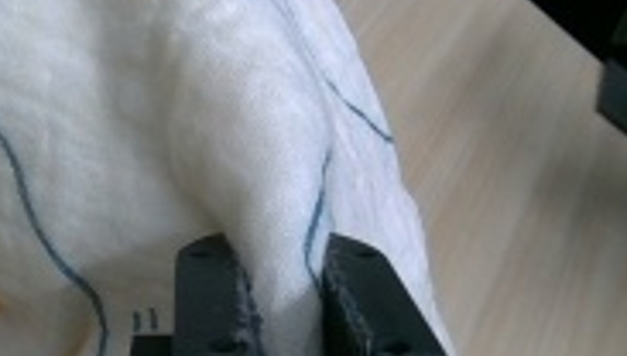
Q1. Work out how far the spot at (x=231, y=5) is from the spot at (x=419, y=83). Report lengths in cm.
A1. 20.6 cm.

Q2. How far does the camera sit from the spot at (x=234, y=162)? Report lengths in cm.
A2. 9.5 cm.

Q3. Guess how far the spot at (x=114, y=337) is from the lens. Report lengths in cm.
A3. 11.6 cm.

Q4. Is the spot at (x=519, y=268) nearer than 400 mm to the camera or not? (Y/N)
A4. Y.

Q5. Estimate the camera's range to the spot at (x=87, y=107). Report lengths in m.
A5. 0.106 m.

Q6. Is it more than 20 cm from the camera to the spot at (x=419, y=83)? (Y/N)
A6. Y.

